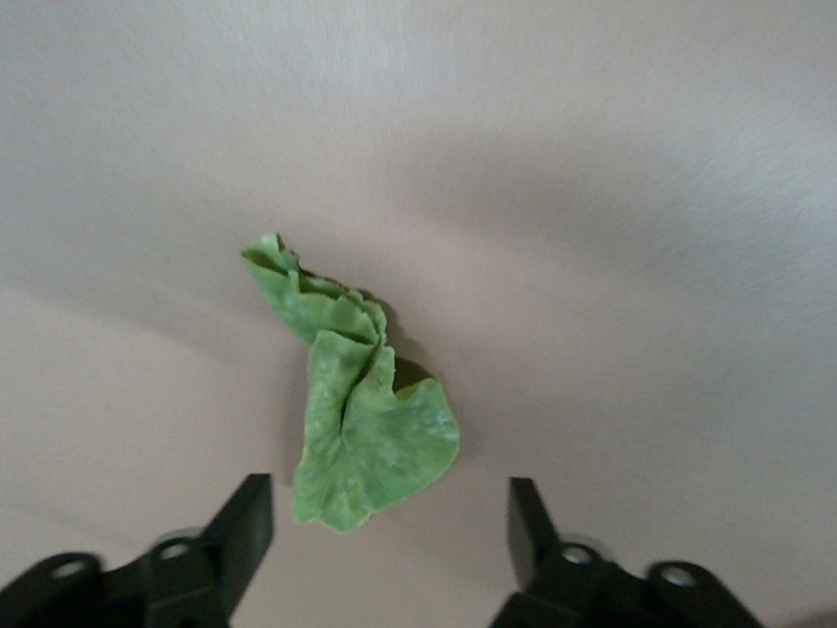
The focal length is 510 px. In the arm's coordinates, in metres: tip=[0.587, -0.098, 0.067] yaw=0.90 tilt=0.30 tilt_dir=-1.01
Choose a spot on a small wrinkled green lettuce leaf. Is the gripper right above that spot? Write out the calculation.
Small wrinkled green lettuce leaf: at (379, 441)
Spot straight below the gripper: (412, 413)
Gap right in the image ≈ -0.016 m
Gap up in the image ≈ -0.017 m
Image right, in the arm's axes = (cos(yaw), sin(yaw)) = (cos(0.90), sin(0.90)) = (0.622, 0.783)
Image up, in the arm's axes = (-sin(yaw), cos(yaw)) = (-0.783, 0.622)
Move = gap right × image right + gap up × image up = -0.016 × (0.622, 0.783) + (-0.017) × (-0.783, 0.622) = (0.003, -0.023) m
Goal = tip + move = (0.587, -0.098) + (0.003, -0.023) = (0.590, -0.121) m
Distance to move = √(0.003² + (-0.023)²) = 0.023 m
Lined up (within 0.02 m)? 0.023 ≥ 0.02, so no
